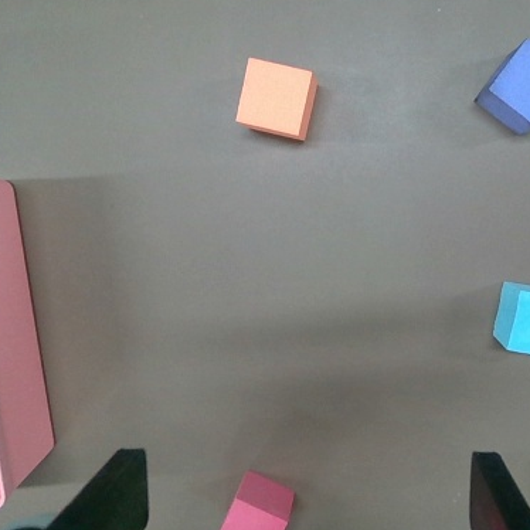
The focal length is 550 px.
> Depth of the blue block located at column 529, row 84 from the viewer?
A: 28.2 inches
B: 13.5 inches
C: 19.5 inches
C
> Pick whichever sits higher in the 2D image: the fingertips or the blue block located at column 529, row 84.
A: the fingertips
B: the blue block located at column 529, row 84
B
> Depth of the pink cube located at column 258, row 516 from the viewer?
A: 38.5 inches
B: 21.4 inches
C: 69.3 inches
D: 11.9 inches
B
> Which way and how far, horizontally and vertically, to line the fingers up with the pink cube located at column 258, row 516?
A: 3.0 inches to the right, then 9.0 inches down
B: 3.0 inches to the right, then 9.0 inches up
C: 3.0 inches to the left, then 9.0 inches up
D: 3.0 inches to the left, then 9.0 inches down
D
